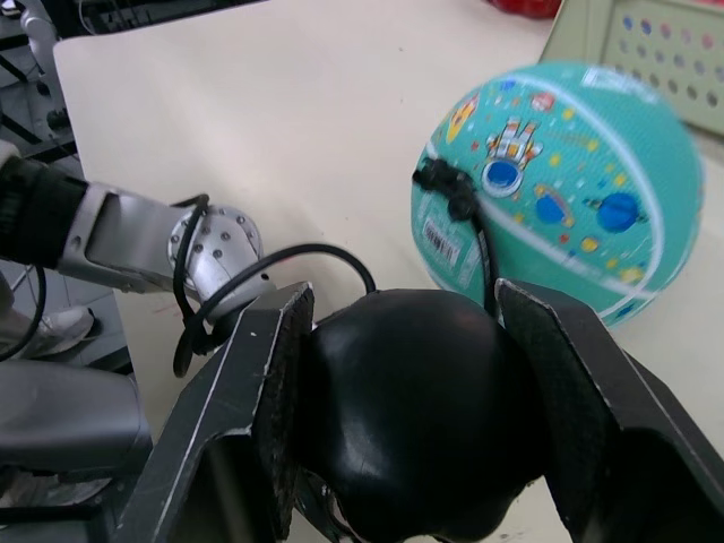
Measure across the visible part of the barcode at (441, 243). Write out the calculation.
Actual size: about 2.9 cm
Opposite edges: (424, 226), (456, 258)
Apparent size = sqrt((456 - 424)^2 + (258 - 226)^2) = 45 px
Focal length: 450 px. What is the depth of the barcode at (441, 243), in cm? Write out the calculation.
Depth = focal length * actual size / apparent size = 450 * 2.9 / 45 = 29.0 cm
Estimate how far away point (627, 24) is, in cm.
43.9
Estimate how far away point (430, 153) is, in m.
0.278
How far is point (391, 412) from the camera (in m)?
0.071
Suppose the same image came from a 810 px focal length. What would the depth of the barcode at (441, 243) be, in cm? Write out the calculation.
Depth = focal length * actual size / apparent size = 810 * 2.9 / 45 = 52.2 cm
